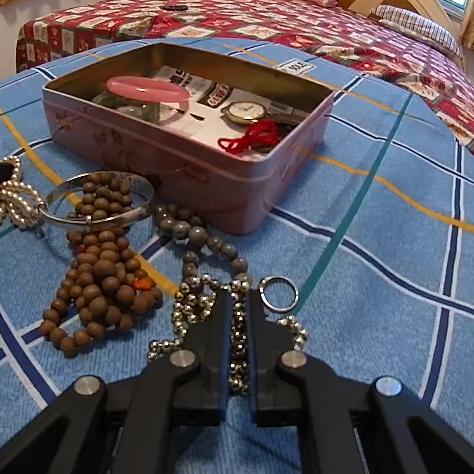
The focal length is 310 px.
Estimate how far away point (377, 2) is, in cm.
157.4
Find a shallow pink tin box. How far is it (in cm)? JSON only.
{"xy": [232, 190], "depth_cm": 14.8}
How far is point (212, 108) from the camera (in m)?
0.266
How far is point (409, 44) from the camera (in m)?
1.058
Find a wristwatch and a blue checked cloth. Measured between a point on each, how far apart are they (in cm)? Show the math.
Wristwatch: at (245, 113), depth ≈ 24.2 cm
Blue checked cloth: at (435, 292), depth ≈ 14.3 cm
Difference in the image plane ≈ 16.5 cm
Depth difference = 24.2 − 14.3 = 9.9 cm
Straight-line distance = √(difference in the image plane² + depth difference²) = √(16.5² + 9.9²) = 19.2 cm
